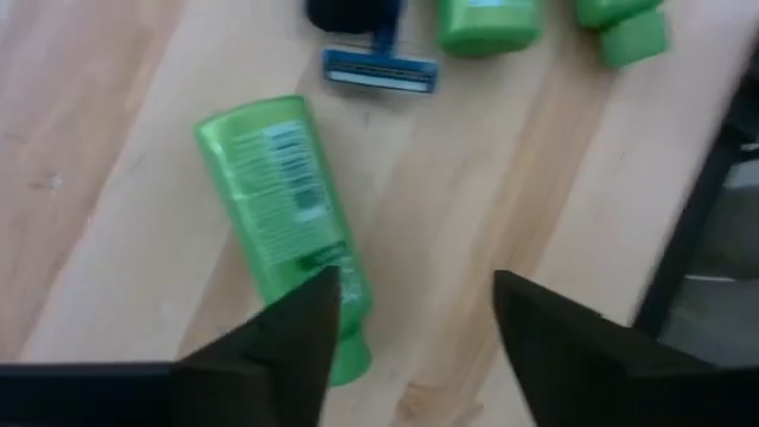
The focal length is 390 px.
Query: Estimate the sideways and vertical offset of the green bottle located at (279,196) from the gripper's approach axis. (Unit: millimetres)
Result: left by 42 mm / up by 21 mm
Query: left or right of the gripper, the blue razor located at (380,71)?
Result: left
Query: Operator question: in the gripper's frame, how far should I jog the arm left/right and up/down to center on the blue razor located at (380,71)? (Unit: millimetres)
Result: left by 11 mm / up by 57 mm
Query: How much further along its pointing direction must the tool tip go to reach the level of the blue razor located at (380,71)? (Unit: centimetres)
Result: approx. 5 cm
